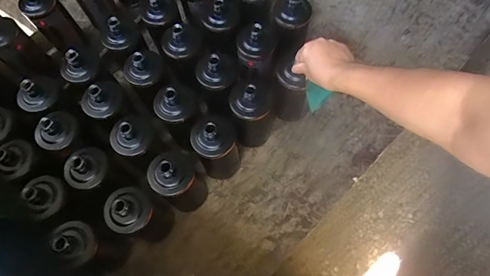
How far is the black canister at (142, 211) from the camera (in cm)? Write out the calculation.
Endpoints: (103, 214), (174, 214)
Real size ~ 13.4 cm
Size in pixels = 174 - 103 = 71 px
Focal length ~ 340 px
Depth = focal length * real size / size in pixels = 340 * 13.4 / 71 = 64.2 cm
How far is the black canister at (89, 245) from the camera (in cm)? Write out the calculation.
Endpoints: (52, 229), (121, 265)
Real size ~ 14.2 cm
Size in pixels = sqrt((121 - 52)**2 + (265 - 229)**2) = 78 px
Depth = focal length * real size / size in pixels = 340 * 14.2 / 78 = 61.9 cm
